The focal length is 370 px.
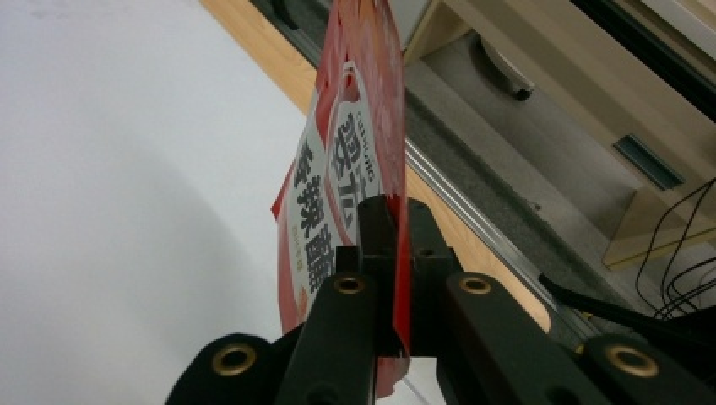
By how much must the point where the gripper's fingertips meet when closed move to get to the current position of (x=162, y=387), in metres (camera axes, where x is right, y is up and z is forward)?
(-0.163, -0.141, 0.176)

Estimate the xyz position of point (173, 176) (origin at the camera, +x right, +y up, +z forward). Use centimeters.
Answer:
(-18.9, 2.6, 37.5)

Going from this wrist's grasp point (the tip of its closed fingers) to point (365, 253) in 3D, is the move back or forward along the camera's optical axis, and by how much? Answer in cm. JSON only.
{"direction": "back", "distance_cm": 3.1}

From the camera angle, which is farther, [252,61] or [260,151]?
[252,61]

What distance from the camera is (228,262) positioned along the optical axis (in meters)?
0.352

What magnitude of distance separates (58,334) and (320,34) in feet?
4.898

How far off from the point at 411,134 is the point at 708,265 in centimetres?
122.9

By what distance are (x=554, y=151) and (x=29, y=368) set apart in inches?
71.20

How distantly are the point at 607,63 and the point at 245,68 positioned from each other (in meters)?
1.100

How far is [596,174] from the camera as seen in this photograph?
1.659 meters

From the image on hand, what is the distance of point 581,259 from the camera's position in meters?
1.377

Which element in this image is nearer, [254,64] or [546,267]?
[254,64]

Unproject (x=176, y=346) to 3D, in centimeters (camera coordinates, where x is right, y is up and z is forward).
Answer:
(-15.1, -12.1, 30.5)

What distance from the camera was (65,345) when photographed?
279mm

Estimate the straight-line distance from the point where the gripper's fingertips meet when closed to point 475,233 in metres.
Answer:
0.427

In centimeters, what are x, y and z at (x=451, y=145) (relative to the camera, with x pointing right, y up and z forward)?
(37.0, 22.0, 144.1)

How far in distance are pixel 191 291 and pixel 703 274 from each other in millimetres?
1804

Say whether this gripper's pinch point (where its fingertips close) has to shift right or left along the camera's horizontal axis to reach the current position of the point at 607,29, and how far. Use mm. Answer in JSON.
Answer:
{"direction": "right", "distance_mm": 525}

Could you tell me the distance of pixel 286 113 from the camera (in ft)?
1.516

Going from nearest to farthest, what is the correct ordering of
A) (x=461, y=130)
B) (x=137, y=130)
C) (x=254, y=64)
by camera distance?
1. (x=137, y=130)
2. (x=254, y=64)
3. (x=461, y=130)

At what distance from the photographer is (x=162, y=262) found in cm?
33.2

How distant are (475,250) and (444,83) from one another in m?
1.300

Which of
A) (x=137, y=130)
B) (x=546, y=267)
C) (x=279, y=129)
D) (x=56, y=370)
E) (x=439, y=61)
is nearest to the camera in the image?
(x=56, y=370)

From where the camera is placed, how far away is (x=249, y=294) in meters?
0.344

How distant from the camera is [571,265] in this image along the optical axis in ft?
4.404

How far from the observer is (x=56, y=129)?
359 millimetres
